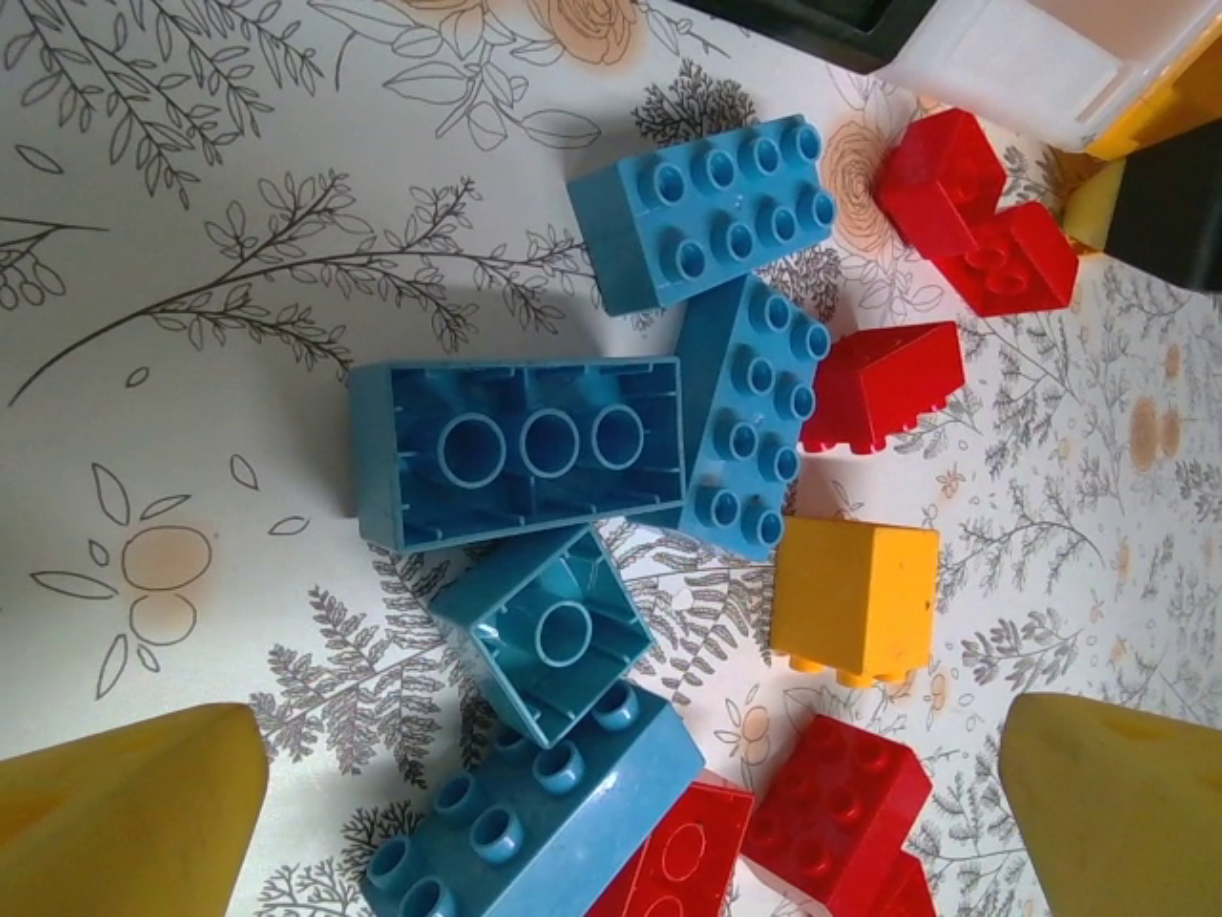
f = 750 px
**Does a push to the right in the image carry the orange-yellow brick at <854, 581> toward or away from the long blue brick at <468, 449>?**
away from

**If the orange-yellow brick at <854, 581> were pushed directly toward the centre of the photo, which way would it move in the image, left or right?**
left

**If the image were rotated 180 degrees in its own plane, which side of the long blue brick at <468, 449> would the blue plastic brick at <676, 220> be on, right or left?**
left

